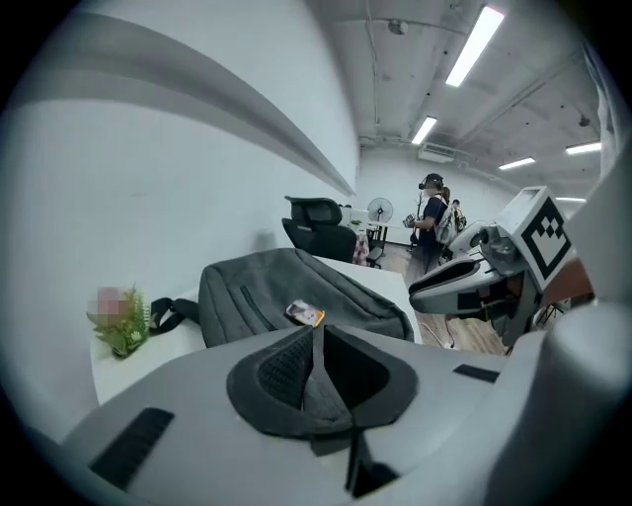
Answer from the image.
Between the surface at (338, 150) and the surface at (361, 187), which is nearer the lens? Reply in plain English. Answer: The surface at (338, 150) is the nearer one.
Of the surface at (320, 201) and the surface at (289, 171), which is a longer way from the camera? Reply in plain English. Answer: The surface at (289, 171) is further away.
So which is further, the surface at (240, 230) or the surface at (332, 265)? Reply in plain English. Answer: The surface at (240, 230) is the farther one.
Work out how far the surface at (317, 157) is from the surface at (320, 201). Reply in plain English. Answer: Estimated: 962 millimeters.
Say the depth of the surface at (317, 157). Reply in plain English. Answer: The surface at (317, 157) sits about 1319 millimeters away.
